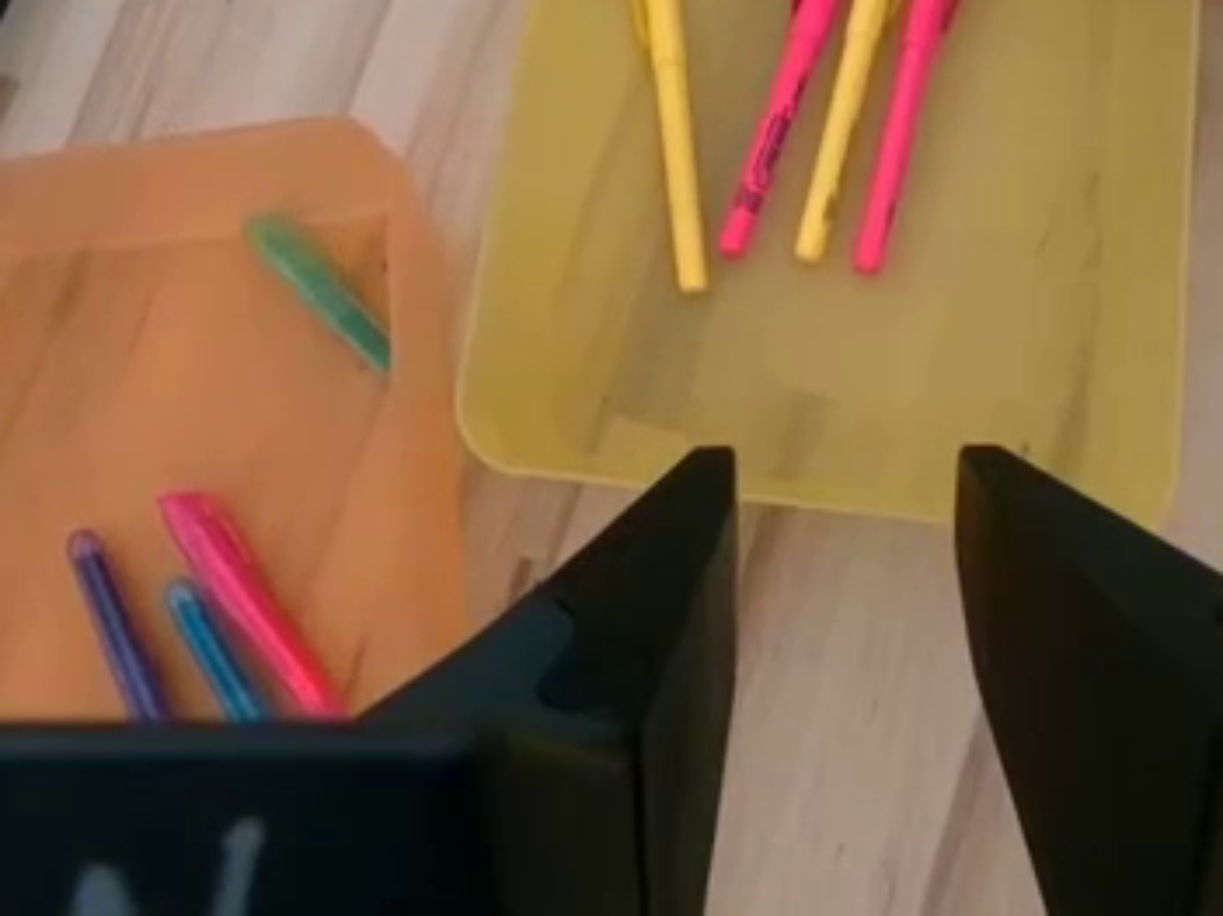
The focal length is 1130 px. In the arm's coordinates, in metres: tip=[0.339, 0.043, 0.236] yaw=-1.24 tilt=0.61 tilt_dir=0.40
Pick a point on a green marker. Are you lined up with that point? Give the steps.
Green marker: pixel (290, 249)
Spot straight below the gripper: (828, 575)
Gap right in the image: about -0.175 m
Gap up in the image: about 0.103 m
Image right, in the arm's axes = (cos(yaw), sin(yaw)) = (cos(-1.24), sin(-1.24)) = (0.325, -0.946)
Image up, in the arm's axes = (-sin(yaw), cos(yaw)) = (0.946, 0.325)
Move = gap right * image right + gap up * image up = -0.175 * (0.325, -0.946) + 0.103 * (0.946, 0.325) = (0.041, 0.199) m
Goal = tip + move = (0.339, 0.043) + (0.041, 0.199) = (0.380, 0.242) m
Distance to move = sqrt(0.041^2 + 0.199^2) = 0.203 m
Lined up (within 0.02 m)? 0.203 >= 0.02, so no
